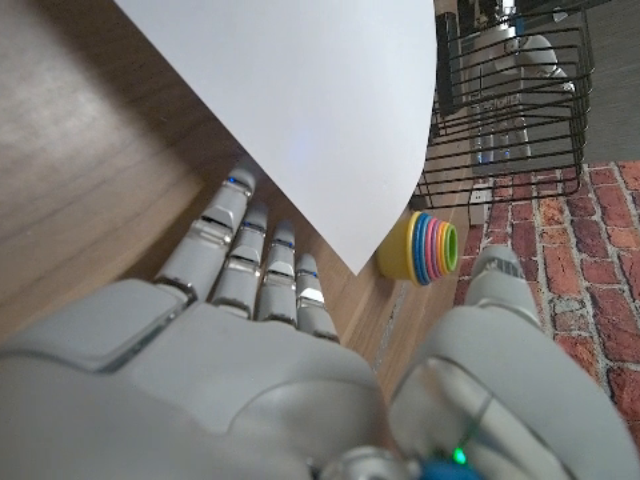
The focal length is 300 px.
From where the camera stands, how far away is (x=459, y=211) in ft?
2.659

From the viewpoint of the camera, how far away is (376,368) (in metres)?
0.348

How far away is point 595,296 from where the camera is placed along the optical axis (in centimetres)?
60.7

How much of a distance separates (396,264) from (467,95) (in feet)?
1.384

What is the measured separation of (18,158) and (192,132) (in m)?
0.075

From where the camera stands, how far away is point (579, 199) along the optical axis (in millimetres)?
893

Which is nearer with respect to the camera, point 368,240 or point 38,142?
point 38,142

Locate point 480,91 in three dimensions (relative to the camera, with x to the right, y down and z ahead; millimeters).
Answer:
(291, -247, 542)

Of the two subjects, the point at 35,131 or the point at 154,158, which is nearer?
the point at 35,131

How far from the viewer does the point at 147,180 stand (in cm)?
14.7

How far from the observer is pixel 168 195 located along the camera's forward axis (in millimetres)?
156

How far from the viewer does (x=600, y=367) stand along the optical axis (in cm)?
49.6

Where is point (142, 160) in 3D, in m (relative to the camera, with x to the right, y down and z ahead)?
(-0.085, -0.035, 0.146)

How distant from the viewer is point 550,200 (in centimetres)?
94.1

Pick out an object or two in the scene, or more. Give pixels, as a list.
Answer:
- file (306, 107)
- holder (512, 114)
- coloured rings (426, 250)

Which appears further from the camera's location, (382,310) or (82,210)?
(382,310)

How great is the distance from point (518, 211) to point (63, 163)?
1116 millimetres

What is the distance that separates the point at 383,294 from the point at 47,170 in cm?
32.5
